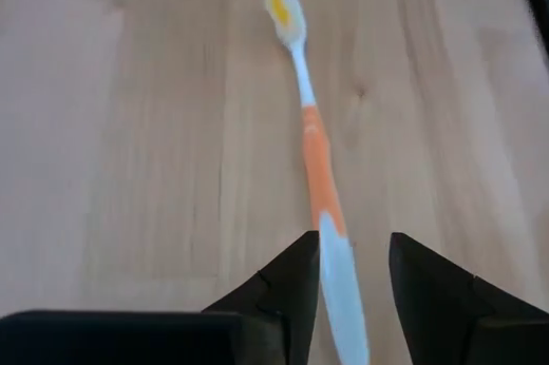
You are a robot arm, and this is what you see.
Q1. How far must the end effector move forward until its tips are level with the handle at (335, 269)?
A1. ~1.7 cm

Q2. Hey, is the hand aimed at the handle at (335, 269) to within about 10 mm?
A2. no

